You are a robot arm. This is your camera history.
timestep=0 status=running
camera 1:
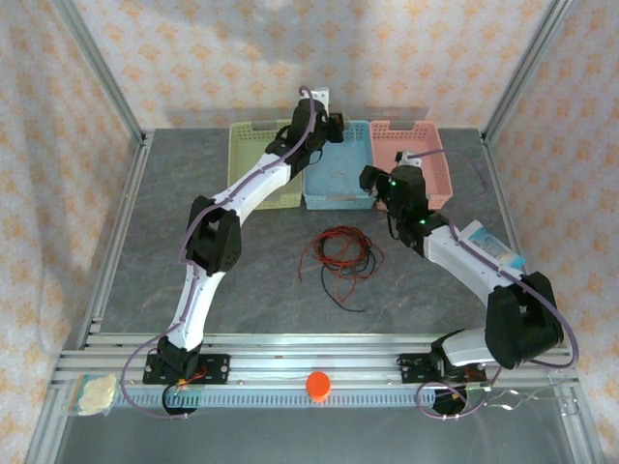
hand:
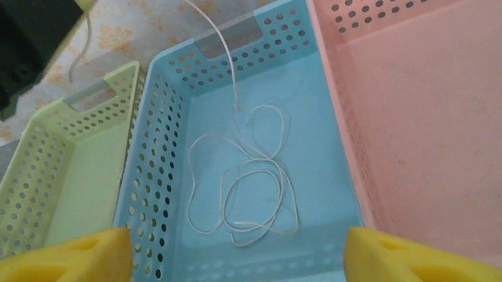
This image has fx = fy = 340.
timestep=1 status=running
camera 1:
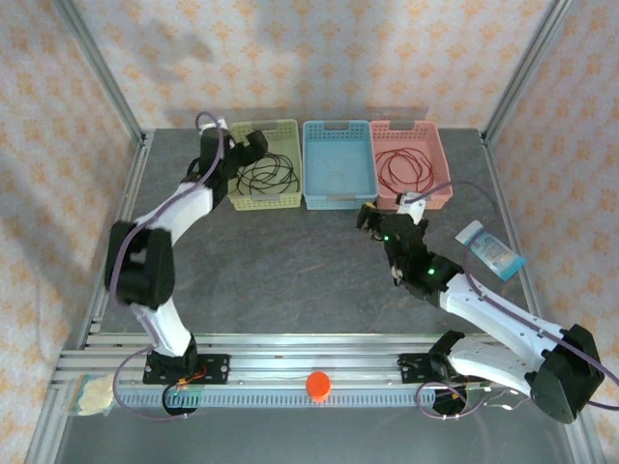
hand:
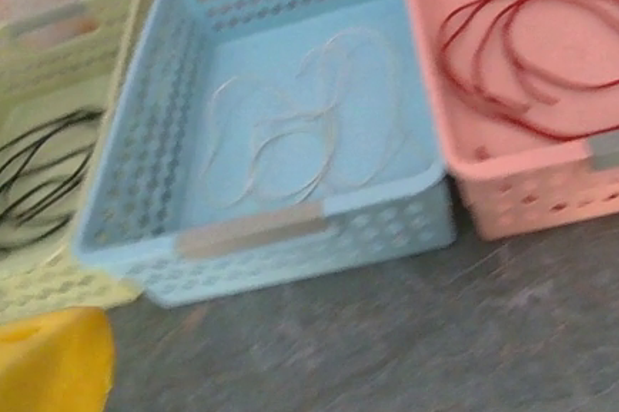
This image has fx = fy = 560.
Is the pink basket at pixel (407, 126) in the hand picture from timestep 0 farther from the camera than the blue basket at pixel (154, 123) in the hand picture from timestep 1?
no

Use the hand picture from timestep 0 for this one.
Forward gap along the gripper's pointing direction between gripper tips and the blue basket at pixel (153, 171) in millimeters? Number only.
232

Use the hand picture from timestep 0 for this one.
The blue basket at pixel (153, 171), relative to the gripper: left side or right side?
left

